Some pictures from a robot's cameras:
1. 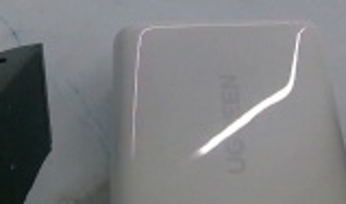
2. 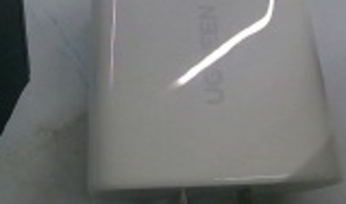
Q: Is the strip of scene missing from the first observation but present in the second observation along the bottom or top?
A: Bottom.
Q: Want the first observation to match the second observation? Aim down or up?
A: Down.
